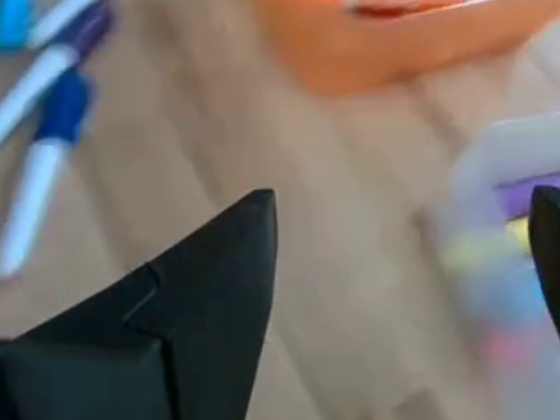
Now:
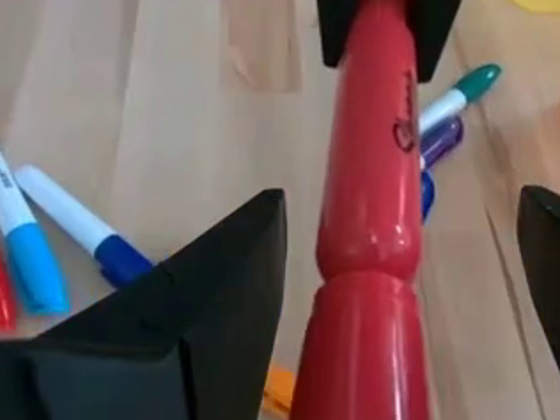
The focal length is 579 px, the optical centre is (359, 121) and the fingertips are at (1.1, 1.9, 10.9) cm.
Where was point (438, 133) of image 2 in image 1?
[83, 21]
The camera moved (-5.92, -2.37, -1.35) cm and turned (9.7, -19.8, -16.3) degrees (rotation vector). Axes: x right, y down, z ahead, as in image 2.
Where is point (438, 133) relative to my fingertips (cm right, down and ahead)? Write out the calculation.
Match in image 1: (83, 21)
Lens distortion: small
Corrected for the turn = (83, 21) rotated by (-9.7, 19.8, 16.3) degrees = (323, 85)
Shift in x = 323 − 438 = -115 px
Pixels from centre = 323 − 359 = -36 px
Depth = (focal length × move right − pixels from centre × move ahead) ÷ shift = (579 × (-5.92) − (-36) × (-1.35)) ÷ (-115) = (-3427.68 − 48.6) ÷ (-115) = -3476.28 ÷ (-115) = 30.2 cm
Right of the camera = (x − centre x) × depth ÷ focal length = (438 − 359) × 30.2 ÷ 579 = 4.1 cm
Down from the camera = (y − centre y) × depth ÷ focal length = (133 − 121) × 30.2 ÷ 579 = 0.6 cm
From the fingertips = (right, down, depth) − fingertips = (4.1, 0.6, 30.2) − (1.1, 1.9, 10.9) = (3.0, -1.3, 19.3) cm
Between the fingers? no
